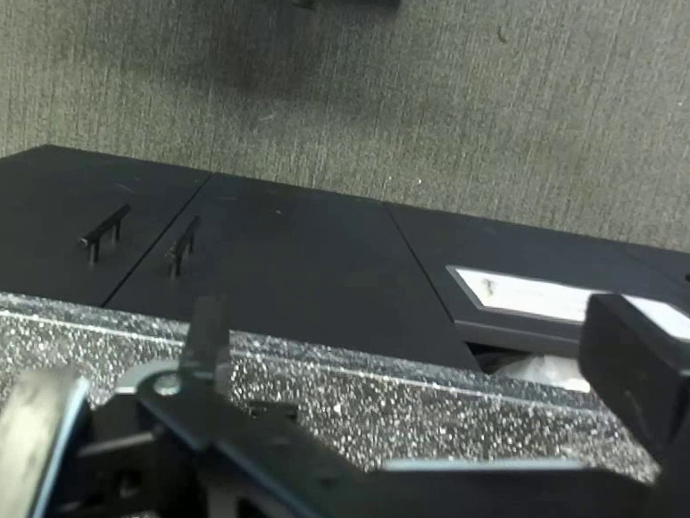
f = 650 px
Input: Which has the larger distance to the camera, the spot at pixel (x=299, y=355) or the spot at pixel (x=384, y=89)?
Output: The spot at pixel (x=384, y=89).
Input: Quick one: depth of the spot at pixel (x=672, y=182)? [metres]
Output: 1.34m.
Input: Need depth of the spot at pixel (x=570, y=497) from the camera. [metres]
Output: 0.09m.
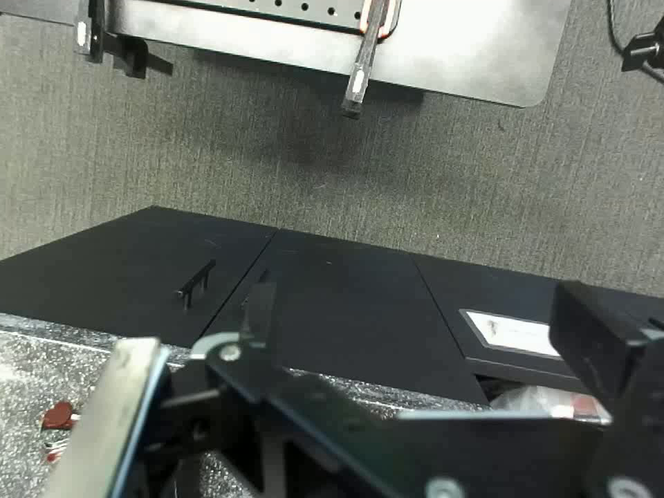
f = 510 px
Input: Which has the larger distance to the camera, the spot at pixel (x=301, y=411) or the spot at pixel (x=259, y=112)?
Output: The spot at pixel (x=259, y=112).
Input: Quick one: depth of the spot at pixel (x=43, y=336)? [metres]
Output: 0.47m.
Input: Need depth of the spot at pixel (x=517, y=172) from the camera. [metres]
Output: 1.26m.
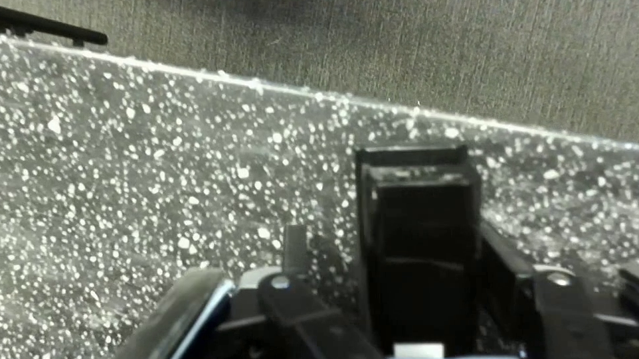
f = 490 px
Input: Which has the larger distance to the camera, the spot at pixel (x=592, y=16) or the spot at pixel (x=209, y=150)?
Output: The spot at pixel (x=592, y=16).
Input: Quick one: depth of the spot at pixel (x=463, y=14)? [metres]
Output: 0.98m.
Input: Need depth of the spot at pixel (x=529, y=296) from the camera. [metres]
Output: 0.12m.
